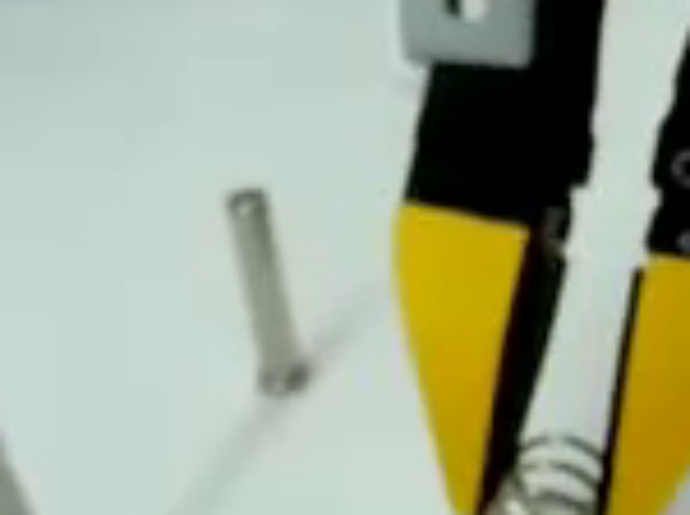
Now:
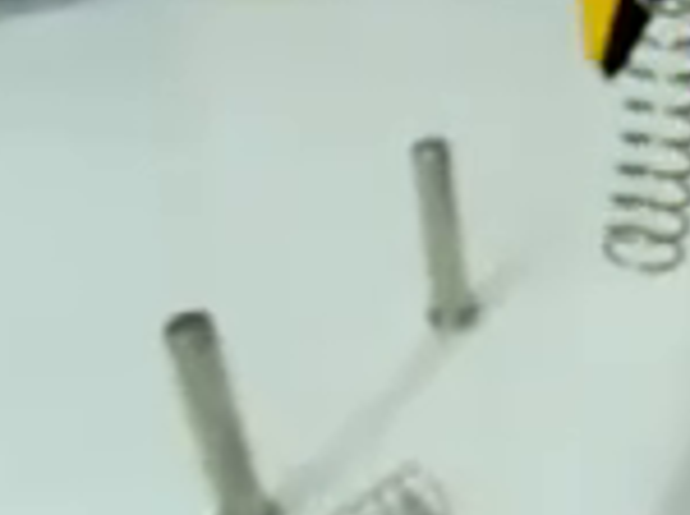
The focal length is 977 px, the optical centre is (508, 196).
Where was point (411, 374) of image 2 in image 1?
[239, 449]
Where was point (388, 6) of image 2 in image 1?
[240, 12]
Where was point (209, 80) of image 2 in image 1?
[51, 100]
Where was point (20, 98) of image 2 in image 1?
out of view
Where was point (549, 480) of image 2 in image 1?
out of view
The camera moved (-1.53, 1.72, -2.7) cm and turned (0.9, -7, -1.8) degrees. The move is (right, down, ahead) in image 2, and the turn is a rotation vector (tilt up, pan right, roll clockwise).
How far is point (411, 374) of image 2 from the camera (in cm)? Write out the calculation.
Match in image 1: (239, 449)
Lens distortion: too large to triangulate
Estimated depth: about 27.5 cm
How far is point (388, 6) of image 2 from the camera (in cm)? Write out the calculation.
Match in image 1: (240, 12)
Lens distortion: too large to triangulate
Estimated depth: about 73.9 cm
